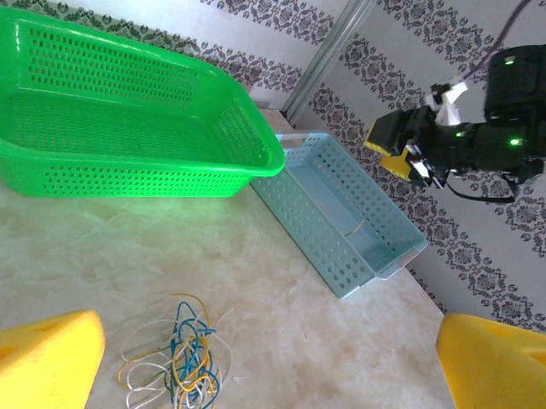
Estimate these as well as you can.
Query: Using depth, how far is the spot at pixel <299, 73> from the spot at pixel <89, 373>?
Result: approximately 839 mm
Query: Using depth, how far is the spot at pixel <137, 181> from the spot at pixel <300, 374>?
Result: approximately 293 mm
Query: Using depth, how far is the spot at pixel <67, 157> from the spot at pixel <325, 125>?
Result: approximately 659 mm
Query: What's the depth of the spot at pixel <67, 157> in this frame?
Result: approximately 302 mm
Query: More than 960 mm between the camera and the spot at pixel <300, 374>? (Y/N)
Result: N
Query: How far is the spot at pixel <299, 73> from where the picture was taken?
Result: approximately 828 mm
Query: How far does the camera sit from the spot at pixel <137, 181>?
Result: approximately 391 mm
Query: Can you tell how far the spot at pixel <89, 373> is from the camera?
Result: approximately 90 mm
